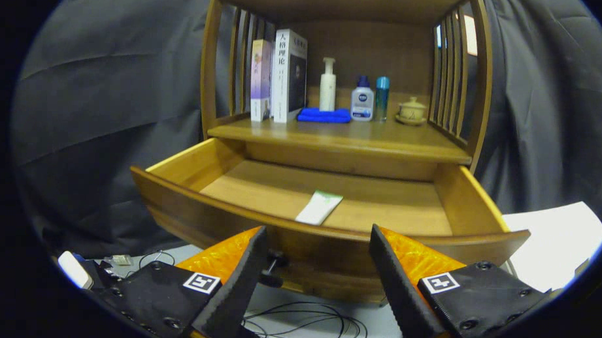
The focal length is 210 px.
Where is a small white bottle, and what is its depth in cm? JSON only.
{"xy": [361, 99], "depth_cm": 55.6}
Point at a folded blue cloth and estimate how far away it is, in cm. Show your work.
Position in the image: (323, 116)
Edge pixels: (297, 115), (350, 116)
Size in pixels = sqrt((350 - 297)^2 + (116 - 115)^2) = 53 px
Actual size ≈ 13.6 cm
Depth = focal length * actual size / size in pixels = 210 * 13.6 / 53 = 53.9 cm
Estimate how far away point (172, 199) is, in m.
0.207
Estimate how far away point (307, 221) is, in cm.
32.1
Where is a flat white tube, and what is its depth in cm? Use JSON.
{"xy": [319, 207], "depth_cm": 36.3}
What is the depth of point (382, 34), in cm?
58.6
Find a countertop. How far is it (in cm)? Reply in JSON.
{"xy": [344, 137], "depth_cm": 41.0}
